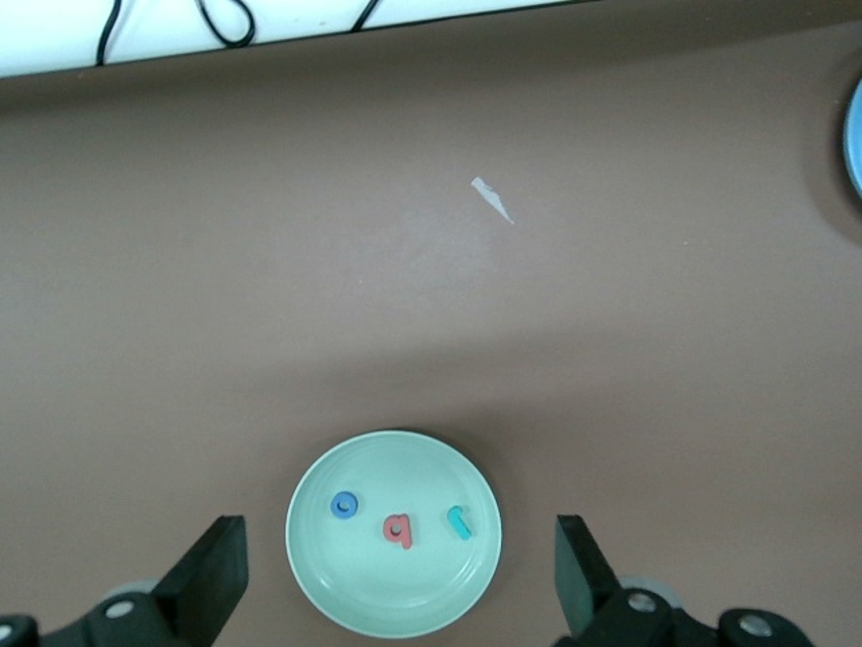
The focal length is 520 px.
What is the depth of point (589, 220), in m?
0.481
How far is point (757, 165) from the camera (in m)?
0.476
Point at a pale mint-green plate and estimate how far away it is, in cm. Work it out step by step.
Pixel: (384, 589)
Endpoints: (286, 534), (501, 534)
Size in pixels = 501 - 286 = 215 px
Physical size ~ 19.8 cm
Distance = focal length * physical size / size in pixels = 520 * 19.8 / 215 = 47.9 cm
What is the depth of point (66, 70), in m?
0.476
